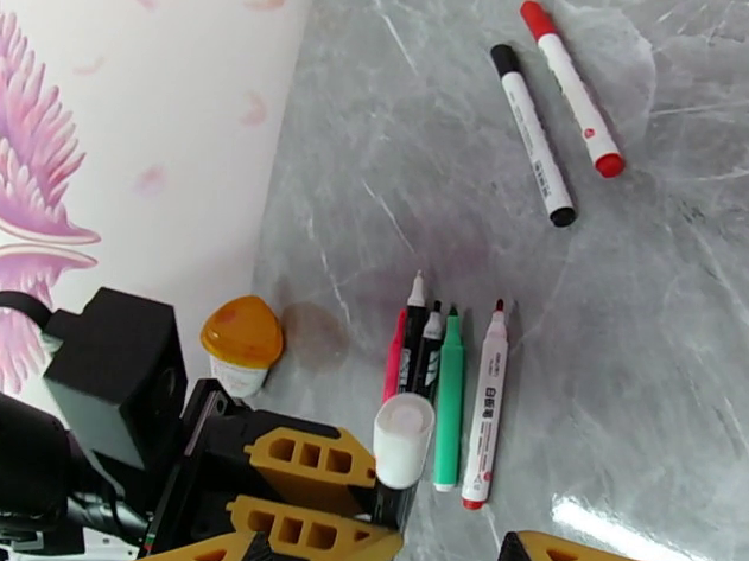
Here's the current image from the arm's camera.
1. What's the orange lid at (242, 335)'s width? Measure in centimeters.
8.8
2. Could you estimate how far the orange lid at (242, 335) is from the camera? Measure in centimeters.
55.5
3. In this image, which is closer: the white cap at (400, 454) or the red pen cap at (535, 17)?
white cap
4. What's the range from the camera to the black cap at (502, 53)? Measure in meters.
0.304
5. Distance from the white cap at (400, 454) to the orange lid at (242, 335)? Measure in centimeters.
44.1
